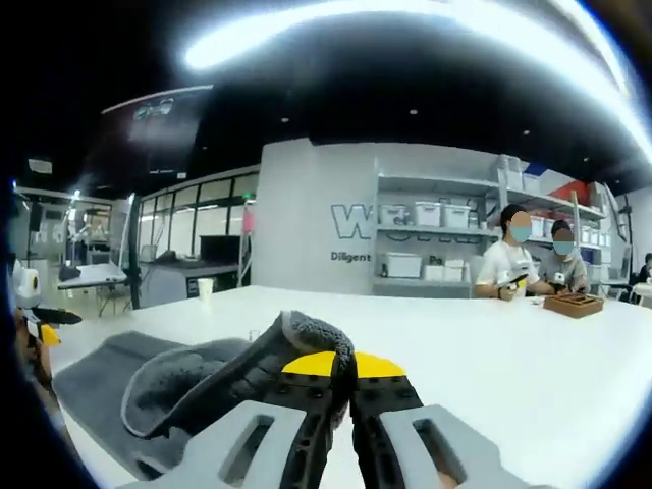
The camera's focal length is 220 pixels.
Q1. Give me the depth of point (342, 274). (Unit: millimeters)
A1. It's about 2807 millimeters away.

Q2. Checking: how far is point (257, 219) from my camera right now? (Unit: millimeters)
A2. Roughly 2845 millimeters.

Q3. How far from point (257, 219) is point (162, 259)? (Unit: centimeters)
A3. They're about 144.2 centimeters apart.

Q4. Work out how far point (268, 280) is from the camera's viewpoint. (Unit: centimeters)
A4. Maybe 283.8 centimeters.

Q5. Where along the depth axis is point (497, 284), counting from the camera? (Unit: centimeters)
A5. The depth is 100.2 centimeters.

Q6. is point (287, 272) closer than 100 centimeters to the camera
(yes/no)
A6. no

